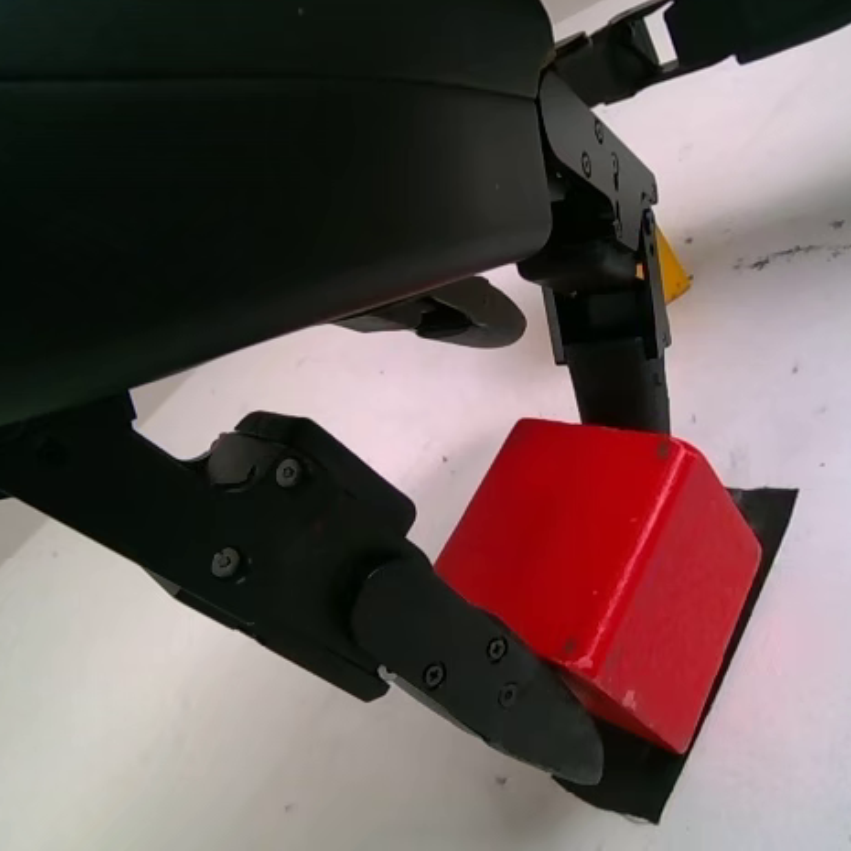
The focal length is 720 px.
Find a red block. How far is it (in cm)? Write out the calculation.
Position in the image: (624, 612)
Edge pixels: (557, 663), (684, 443)
Size in the image = sqrt((684 - 557)^2 + (663 - 443)^2) = 254 px
Physical size: about 4.8 cm
Distance from the camera = focal length * physical size / size in the image = 720 * 4.8 / 254 = 13.6 cm
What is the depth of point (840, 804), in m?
0.136
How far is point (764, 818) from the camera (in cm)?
14.0
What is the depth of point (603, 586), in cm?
12.8
